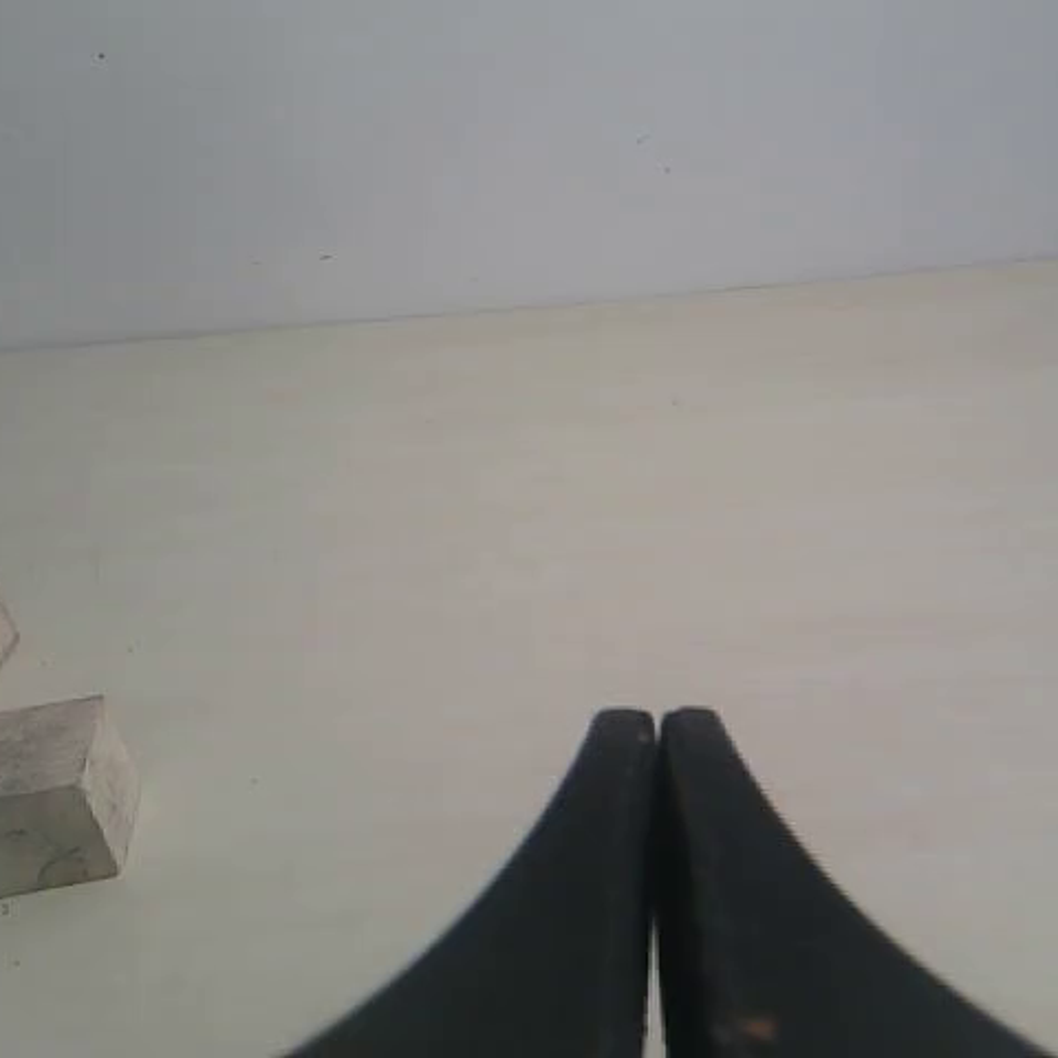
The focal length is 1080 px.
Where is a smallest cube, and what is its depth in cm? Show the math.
Position in the image: (36, 796)
Endpoints: (20, 707), (51, 888)
Size in the image = √((51 − 20)² + (888 − 707)²) = 184 px
Actual size ≈ 5.4 cm
Distance from the camera = focal length × actual size ÷ size in the image = 1080 × 5.4 ÷ 184 = 31.7 cm
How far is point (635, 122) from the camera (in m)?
0.62
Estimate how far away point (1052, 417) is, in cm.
53.7
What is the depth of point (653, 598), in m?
0.43
